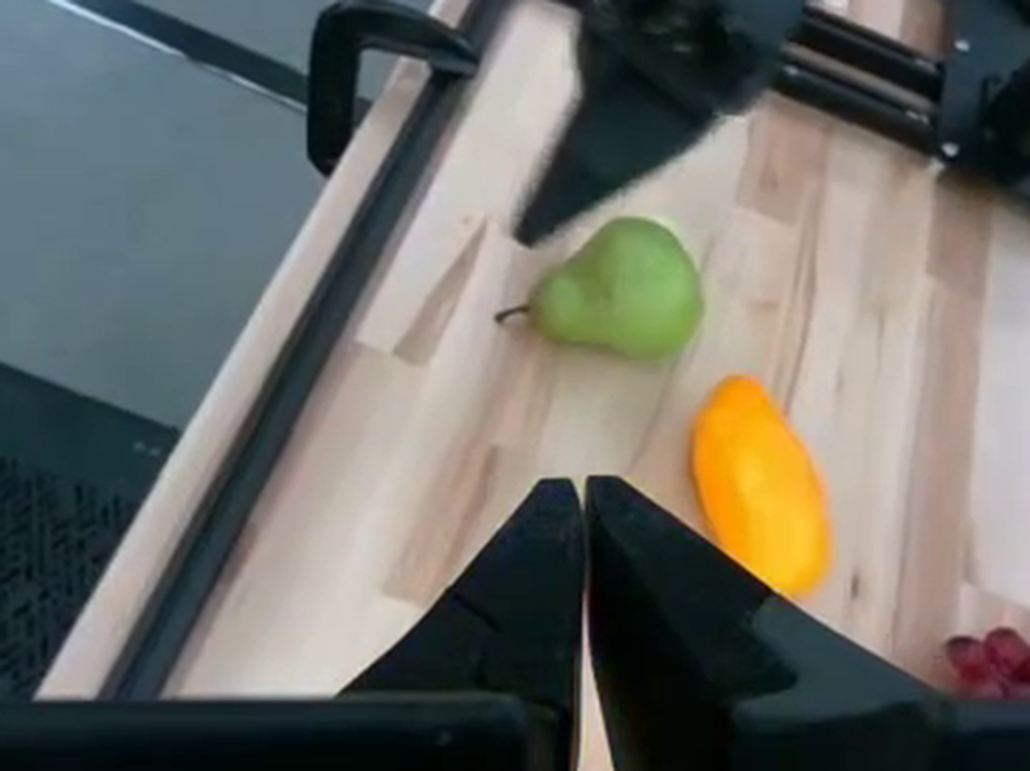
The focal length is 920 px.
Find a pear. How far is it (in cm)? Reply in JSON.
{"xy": [614, 299], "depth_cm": 46.6}
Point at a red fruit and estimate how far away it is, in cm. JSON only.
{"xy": [1008, 648], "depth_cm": 43.8}
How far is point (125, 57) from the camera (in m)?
1.553
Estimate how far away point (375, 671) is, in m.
0.063
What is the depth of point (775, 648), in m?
0.065
